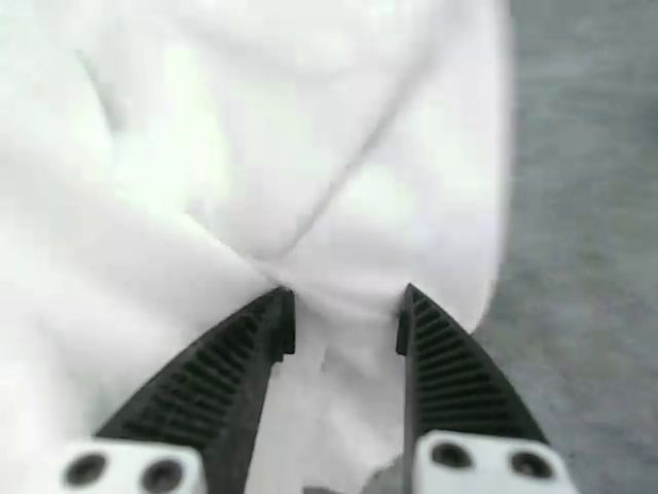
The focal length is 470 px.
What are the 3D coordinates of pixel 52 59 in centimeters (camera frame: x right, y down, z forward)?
(-6.2, -4.2, 10.7)

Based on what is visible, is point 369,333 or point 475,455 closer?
point 475,455

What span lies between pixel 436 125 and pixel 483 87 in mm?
13

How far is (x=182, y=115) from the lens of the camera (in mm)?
112

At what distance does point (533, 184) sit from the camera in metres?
0.114

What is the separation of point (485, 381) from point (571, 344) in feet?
0.182

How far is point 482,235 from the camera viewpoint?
11.9cm

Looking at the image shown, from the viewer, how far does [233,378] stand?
95 millimetres

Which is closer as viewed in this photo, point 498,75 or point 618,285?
point 498,75

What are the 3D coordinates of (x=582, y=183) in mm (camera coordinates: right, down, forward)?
(63, -14, 114)

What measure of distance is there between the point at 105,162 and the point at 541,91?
104 mm

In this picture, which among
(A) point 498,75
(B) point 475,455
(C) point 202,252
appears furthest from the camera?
(C) point 202,252

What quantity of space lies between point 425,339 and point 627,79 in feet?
0.239

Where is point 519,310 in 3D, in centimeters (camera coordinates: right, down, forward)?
(5.4, 1.9, 13.0)

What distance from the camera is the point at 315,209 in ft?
0.387

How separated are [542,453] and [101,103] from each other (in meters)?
0.116

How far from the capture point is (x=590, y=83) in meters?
0.104

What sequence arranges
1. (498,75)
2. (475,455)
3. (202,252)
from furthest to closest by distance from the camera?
1. (202,252)
2. (498,75)
3. (475,455)

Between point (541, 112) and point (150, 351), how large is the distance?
12.3cm

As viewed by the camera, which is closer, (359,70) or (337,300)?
(359,70)

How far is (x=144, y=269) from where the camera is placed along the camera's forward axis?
12.8cm

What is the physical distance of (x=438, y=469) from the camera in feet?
0.239

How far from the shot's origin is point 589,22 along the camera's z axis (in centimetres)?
9.9
